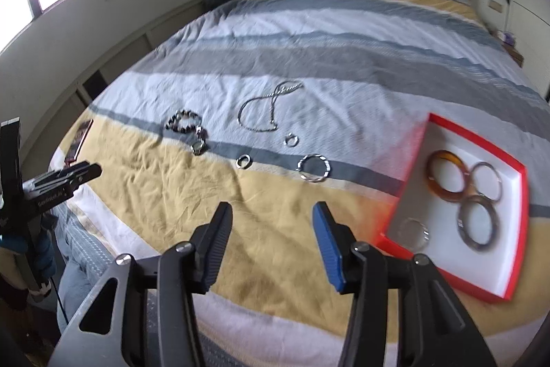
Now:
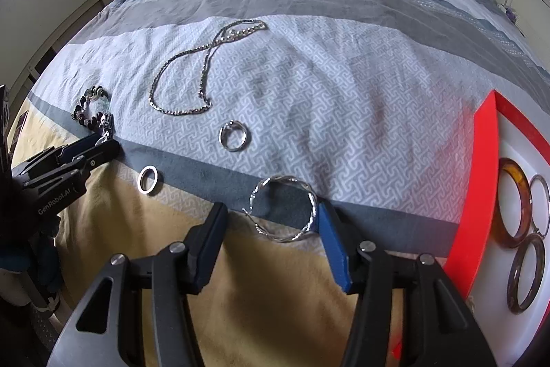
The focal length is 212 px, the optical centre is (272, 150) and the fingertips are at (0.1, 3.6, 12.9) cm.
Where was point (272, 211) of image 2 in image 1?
[308, 168]
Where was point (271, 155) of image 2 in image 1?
[308, 146]
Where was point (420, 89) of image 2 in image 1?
[385, 118]
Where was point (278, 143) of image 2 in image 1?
[312, 141]
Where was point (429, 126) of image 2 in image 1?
[388, 136]
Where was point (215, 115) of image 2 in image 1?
[281, 131]
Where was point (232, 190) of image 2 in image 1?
[290, 162]
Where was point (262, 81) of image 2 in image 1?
[304, 117]
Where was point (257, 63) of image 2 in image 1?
[300, 107]
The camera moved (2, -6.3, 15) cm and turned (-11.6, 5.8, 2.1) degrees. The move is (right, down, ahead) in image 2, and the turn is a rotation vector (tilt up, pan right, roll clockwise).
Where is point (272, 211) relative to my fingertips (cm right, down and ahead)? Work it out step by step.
Same point in image 1: (308, 168)
Lens distortion: small
Corrected for the turn = (308, 168) rotated by (11.6, -5.8, -2.1) degrees = (286, 124)
Disparity in y = 124 - 211 = -87 px
Pixels from centre = 124 - 150 = -26 px
Depth = (focal length × move down - pixels from centre × move ahead) / disparity = (212 × (-6.3) - (-26) × 15) / (-87) = (-1335.6 - (-390)) / (-87) = -945.6 / (-87) = 10.9 cm
Right of the camera = (x - centre x) × depth / focal length = (272 - 272) × 10.9 / 212 = 0.0 cm
Down from the camera = (y - centre y) × depth / focal length = (211 - 150) × 10.9 / 212 = 3.1 cm
From the fingertips = (right, down, depth) - fingertips = (0.0, 3.1, 10.9) - (0.1, 3.6, 12.9) = (-0.1, -0.5, -2.0) cm
Between the fingers? yes
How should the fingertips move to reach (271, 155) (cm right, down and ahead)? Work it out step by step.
Same point in image 1: (308, 146)
Lens distortion: small
Corrected for the turn = (308, 146) rotated by (11.6, -5.8, -2.1) degrees = (286, 102)
Disparity in y = 102 - 155 = -53 px
Pixels from centre = 102 - 150 = -48 px
Depth = (focal length × move down - pixels from centre × move ahead) / disparity = (212 × (-6.3) - (-48) × 15) / (-53) = (-1335.6 - (-720)) / (-53) = -615.6 / (-53) = 11.6 cm
Right of the camera = (x - centre x) × depth / focal length = (271 - 272) × 11.6 / 212 = -0.1 cm
Down from the camera = (y - centre y) × depth / focal length = (155 - 150) × 11.6 / 212 = 0.3 cm
From the fingertips = (right, down, depth) - fingertips = (-0.1, 0.3, 11.6) - (0.1, 3.6, 12.9) = (-0.2, -3.3, -1.3) cm
Between the fingers? no
